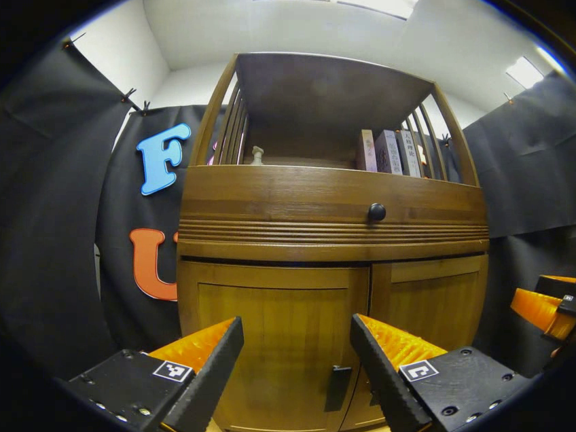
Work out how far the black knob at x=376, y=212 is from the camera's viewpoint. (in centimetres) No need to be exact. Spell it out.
Twenty-six centimetres.
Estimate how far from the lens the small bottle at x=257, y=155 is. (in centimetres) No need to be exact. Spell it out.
Sixty-three centimetres.
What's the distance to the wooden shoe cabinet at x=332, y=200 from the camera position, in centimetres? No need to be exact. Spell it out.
Twenty-seven centimetres.
